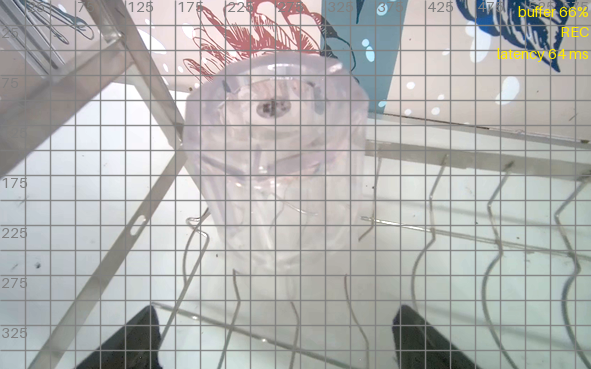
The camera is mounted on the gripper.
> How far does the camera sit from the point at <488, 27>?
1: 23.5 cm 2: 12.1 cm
1
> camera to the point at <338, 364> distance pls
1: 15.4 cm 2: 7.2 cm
1
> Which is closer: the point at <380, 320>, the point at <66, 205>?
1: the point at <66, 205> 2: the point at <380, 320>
2
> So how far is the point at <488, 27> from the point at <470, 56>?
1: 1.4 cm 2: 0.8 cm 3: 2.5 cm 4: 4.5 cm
3
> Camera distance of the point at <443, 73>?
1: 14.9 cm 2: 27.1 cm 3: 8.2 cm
2
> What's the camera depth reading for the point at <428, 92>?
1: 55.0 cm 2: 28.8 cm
2
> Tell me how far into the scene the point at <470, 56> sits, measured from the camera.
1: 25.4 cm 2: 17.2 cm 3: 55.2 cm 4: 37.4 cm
1
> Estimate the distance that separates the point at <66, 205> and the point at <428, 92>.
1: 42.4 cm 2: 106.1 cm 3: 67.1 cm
1
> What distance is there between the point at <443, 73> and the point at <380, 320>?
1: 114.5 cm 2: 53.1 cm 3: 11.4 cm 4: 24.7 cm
4
